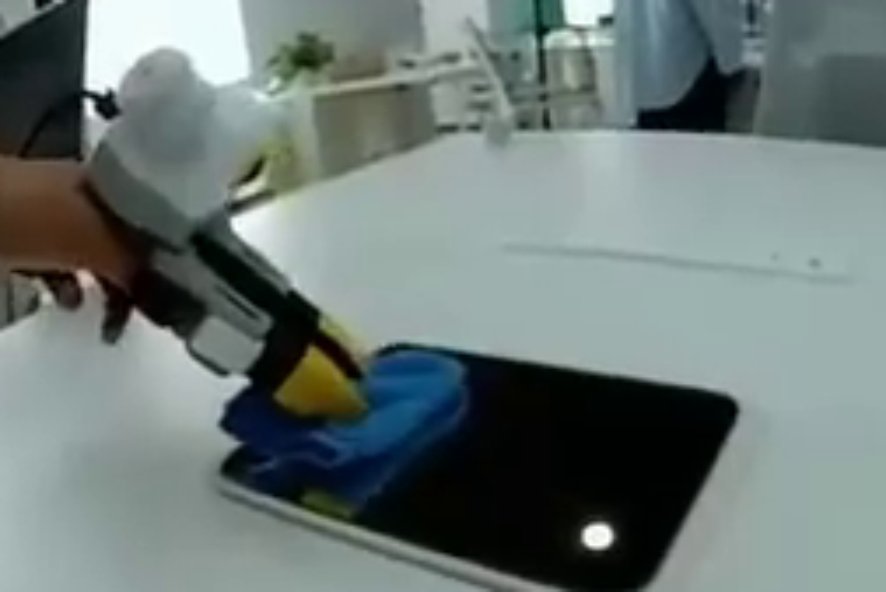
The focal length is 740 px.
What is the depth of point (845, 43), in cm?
98.2
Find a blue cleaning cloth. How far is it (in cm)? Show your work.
Pixel: (418, 387)
Edges: (249, 462), (462, 407)
Size in pixels = sqrt((462 - 249)**2 + (462 - 407)**2) = 220 px
True size ~ 11.1 cm
Distance = focal length * true size / size in pixels = 740 * 11.1 / 220 = 37.3 cm
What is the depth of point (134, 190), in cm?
28.0
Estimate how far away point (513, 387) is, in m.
0.396
